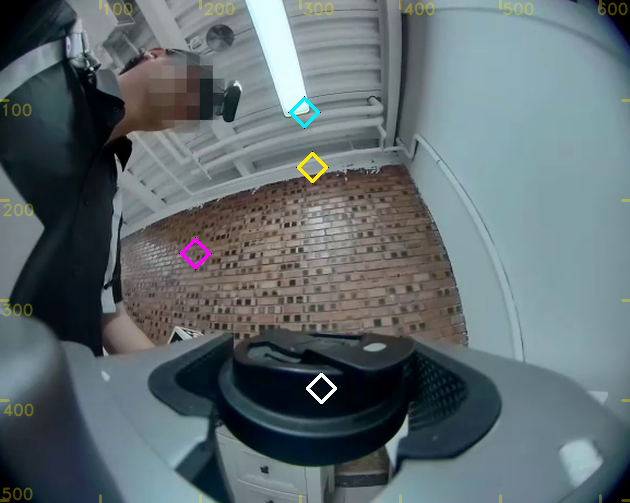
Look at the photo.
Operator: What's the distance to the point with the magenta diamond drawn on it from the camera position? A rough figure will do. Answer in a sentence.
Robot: It's about 1.4m away.
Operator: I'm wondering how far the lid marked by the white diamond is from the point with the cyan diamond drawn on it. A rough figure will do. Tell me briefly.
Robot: approx 1.5m
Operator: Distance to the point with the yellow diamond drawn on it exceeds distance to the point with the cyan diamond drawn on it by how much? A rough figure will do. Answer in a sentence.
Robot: The point with the yellow diamond drawn on it is farther by 0.6m.
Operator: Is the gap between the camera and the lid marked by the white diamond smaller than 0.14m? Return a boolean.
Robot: True
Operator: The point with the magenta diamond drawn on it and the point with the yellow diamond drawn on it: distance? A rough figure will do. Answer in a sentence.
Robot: They're about 1.5m apart.
